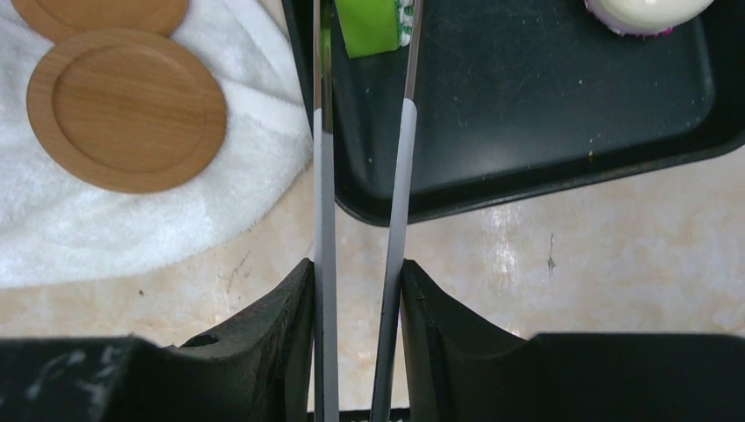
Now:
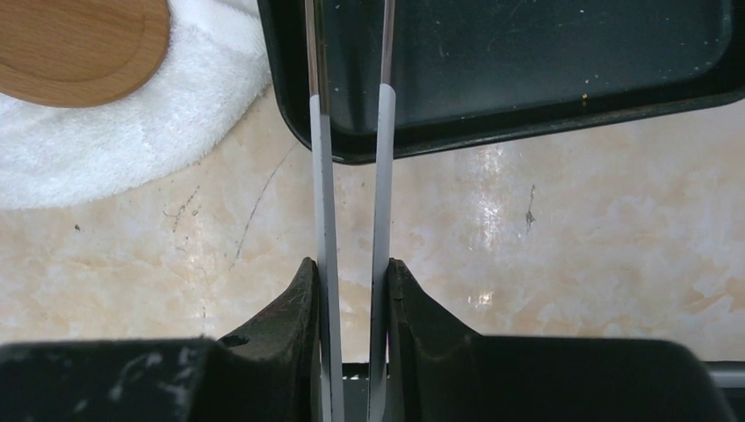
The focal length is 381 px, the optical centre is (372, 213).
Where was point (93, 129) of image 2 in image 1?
[164, 209]
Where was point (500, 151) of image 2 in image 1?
[519, 206]
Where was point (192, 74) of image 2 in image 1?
[246, 156]
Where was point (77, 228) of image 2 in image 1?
[141, 293]
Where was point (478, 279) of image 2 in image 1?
[509, 322]
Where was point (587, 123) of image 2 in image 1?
[595, 180]
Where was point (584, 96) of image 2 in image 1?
[590, 153]
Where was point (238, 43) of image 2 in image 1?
[285, 127]
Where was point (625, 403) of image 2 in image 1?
on the gripper
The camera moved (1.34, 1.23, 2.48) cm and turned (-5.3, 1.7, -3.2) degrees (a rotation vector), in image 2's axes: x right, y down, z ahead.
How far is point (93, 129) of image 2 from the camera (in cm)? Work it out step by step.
Match in image 1: (164, 209)
Lens distortion: small
With the camera's turn undone = (164, 209) rotated by (5.3, -1.7, 3.2) degrees = (149, 161)
Parallax in x = 149 - 93 = 56 px
Pixels from centre = 149 - 372 = -223 px
Depth = (focal length · move right - pixels from centre · move ahead) / parallax = (381 · 1.34 - (-223) · 2.48) / 56 = (510.54 - (-553.04)) / 56 = 1063.58 / 56 = 19.0 cm
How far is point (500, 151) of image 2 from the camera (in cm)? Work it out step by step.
Match in image 1: (519, 206)
Lens distortion: small
With the camera's turn undone = (519, 206) rotated by (5.3, -1.7, 3.2) degrees = (508, 179)
Parallax in y = 179 - 151 = 28 px
Pixels from centre = 179 - 213 = -34 px
Depth = (focal length · move down - pixels from centre · move ahead) / parallax = (381 · 1.23 - (-34) · 2.48) / 28 = (468.63 - (-84.32)) / 28 = 552.95 / 28 = 19.7 cm
